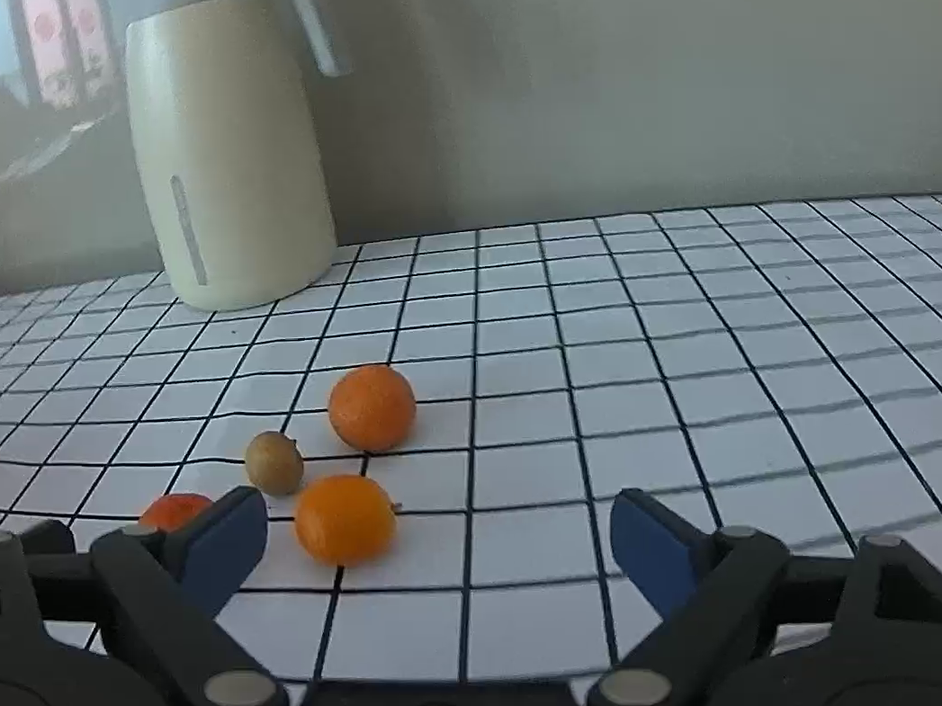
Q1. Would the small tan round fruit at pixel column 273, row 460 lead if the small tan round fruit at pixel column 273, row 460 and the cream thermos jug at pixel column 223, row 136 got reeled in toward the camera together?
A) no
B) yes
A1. B

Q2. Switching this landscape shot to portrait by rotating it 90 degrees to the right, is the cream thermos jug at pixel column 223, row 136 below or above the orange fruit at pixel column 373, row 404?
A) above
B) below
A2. A

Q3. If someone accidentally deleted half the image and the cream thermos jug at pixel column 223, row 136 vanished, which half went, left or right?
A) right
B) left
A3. B

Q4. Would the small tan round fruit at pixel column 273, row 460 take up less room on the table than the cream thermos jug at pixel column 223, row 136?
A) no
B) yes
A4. B

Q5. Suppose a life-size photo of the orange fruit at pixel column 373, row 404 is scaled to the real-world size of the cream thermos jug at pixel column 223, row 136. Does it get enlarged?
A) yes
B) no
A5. A

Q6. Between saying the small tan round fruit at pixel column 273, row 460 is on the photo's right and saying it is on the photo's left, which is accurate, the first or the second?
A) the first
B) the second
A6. B

